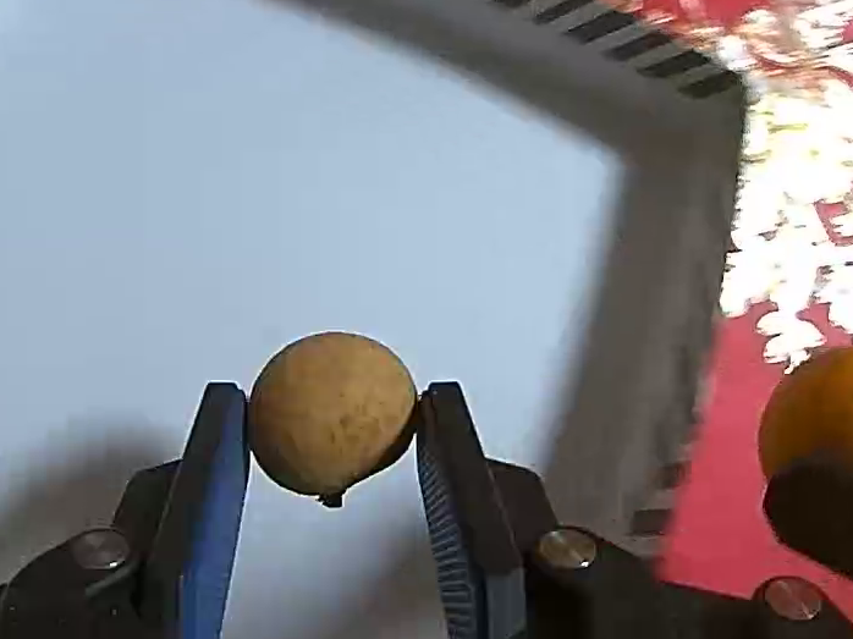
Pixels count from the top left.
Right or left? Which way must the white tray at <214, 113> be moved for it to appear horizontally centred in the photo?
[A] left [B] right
[B] right
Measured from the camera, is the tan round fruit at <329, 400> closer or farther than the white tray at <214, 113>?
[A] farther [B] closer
[B] closer
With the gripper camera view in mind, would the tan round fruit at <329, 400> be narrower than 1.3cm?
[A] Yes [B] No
[B] No
